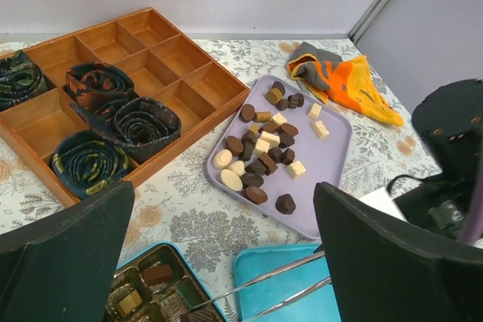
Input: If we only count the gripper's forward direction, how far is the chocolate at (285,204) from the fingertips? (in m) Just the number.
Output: 0.168
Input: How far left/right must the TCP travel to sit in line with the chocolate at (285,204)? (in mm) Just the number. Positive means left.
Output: -90
